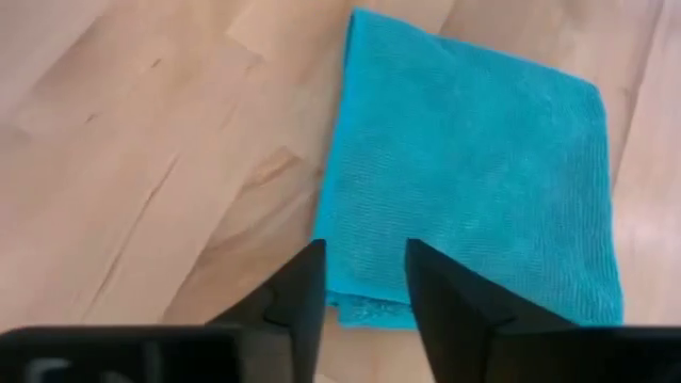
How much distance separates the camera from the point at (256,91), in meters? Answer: Maybe 0.155 m.
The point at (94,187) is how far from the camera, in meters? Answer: The depth is 0.131 m.
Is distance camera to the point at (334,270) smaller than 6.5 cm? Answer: no
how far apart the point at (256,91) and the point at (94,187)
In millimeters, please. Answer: Best guess: 75 mm.
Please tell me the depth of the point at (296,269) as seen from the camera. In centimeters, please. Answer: 8.1 cm, roughly.
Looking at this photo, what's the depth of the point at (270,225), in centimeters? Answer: Looks like 14.6 cm.
